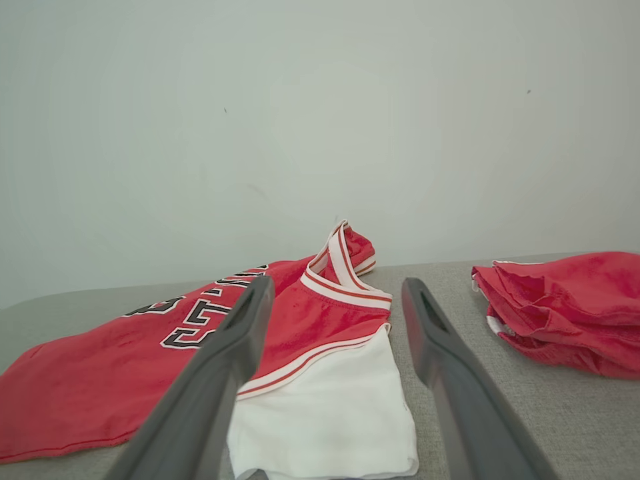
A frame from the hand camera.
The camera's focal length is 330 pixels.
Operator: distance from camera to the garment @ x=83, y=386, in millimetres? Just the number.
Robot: 271
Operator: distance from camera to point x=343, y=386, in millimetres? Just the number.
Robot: 248
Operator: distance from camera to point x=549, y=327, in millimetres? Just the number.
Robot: 202
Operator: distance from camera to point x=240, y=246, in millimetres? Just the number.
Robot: 787
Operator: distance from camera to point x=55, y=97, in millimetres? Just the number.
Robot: 689
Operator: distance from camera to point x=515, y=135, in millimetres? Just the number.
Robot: 584
